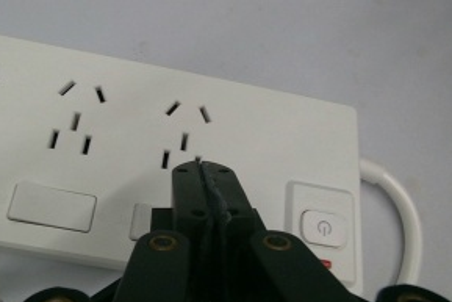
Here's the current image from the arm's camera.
Which side edge of the image is the power button at (322, 224) not close to, left or right?
a. right
b. left
b
If the robot kept only the left half of the image, would the power strip still be visible?
a. yes
b. no
a
Which of the power strip or the power button at (322, 224) would a right-to-left scan of the image pass over second?
a. the power strip
b. the power button
a
In a NumPy image array indexed as img[row, col] with row 0 at the top, is the row index of the power button at (322, 224) smaller than that of the power strip?
a. no
b. yes
a
